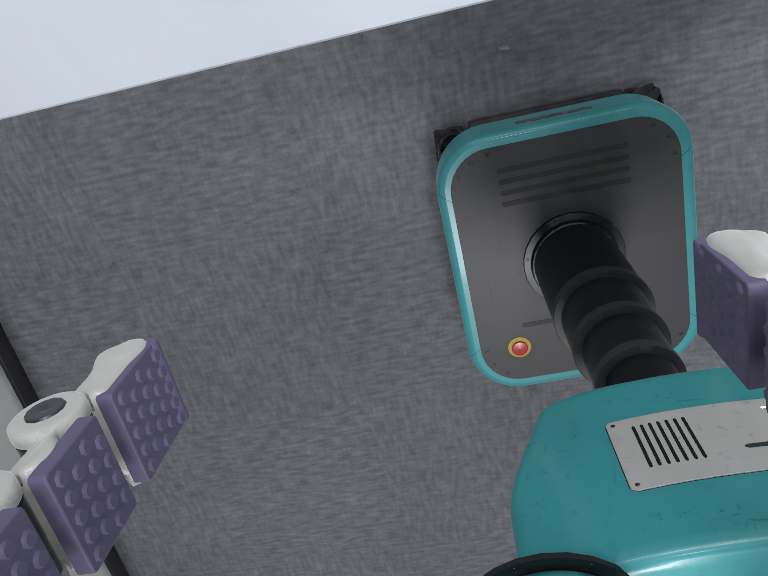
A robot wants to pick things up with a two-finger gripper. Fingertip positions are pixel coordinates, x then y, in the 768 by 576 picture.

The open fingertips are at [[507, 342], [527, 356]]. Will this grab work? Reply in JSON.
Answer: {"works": true}

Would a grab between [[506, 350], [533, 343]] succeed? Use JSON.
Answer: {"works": true}

